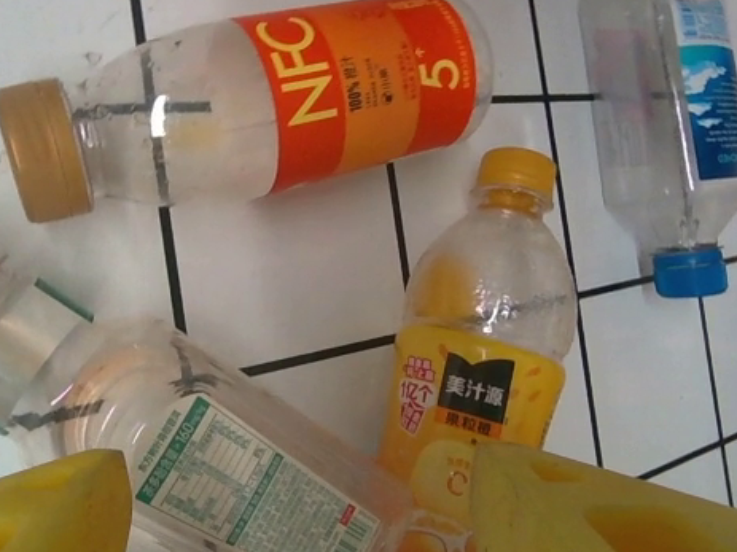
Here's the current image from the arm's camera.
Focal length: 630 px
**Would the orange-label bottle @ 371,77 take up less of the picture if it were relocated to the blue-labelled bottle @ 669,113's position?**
Yes

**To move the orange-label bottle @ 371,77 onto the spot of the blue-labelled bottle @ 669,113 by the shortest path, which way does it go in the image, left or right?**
Right

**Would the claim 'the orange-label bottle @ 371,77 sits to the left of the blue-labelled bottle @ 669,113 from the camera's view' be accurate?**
Yes

